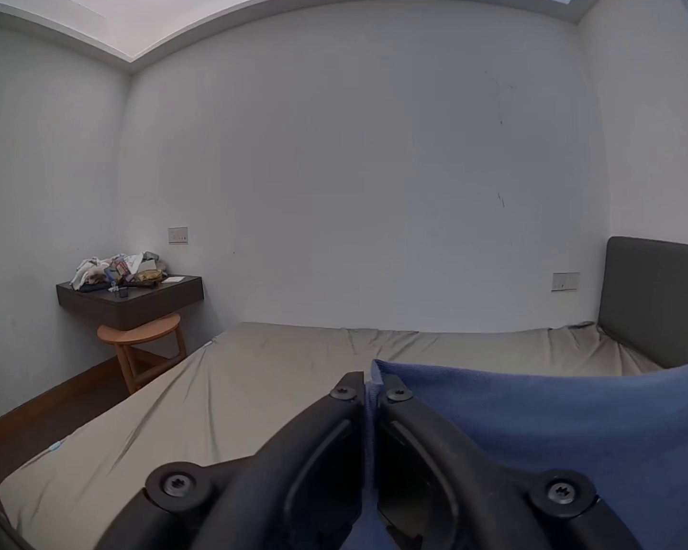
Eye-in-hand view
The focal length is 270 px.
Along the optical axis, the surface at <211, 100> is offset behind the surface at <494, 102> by 0.3 m.
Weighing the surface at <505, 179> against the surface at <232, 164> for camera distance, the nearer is the surface at <505, 179>.
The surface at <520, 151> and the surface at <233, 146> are 1.5 m apart.
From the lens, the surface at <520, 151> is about 1.0 m away.
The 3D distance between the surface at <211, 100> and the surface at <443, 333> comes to 1.8 m.
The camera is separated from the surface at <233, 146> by 1.3 m.
